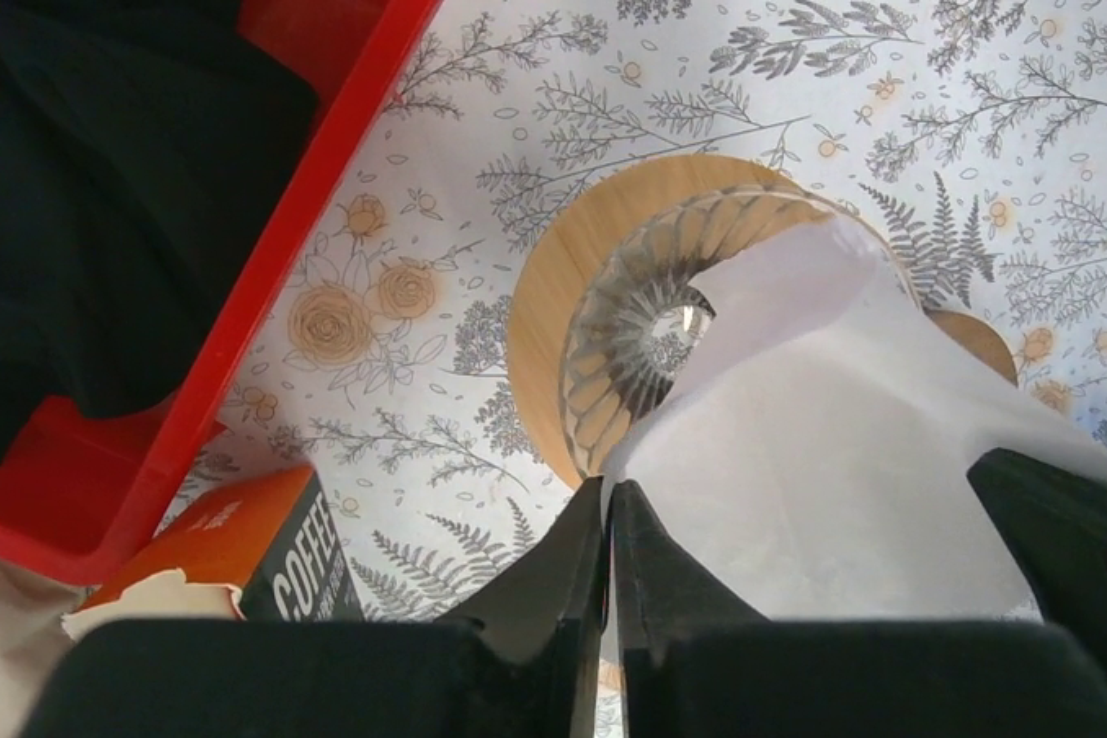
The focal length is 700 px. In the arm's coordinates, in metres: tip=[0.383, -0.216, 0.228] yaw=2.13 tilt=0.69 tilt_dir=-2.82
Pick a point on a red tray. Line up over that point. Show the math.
Red tray: pixel (57, 510)
Going straight down, the gripper lands at: (537, 348)
Error right in the image ≈ -0.202 m
Error up in the image ≈ -0.055 m
Image right, in the arm's axes = (cos(yaw), sin(yaw)) = (cos(2.13), sin(2.13)) = (-0.531, 0.848)
Image up, in the arm's axes = (-sin(yaw), cos(yaw)) = (-0.848, -0.531)
Move = error right × image right + error up × image up = -0.202 × (-0.531, 0.848) + (-0.055) × (-0.848, -0.531) = (0.154, -0.142) m
Target = tip + move = (0.383, -0.216) + (0.154, -0.142) = (0.537, -0.358) m
Distance to move = √(0.154² + (-0.142)²) = 0.209 m
Lined up before the move (within 0.02 m)? 0.209 ≥ 0.02, so no
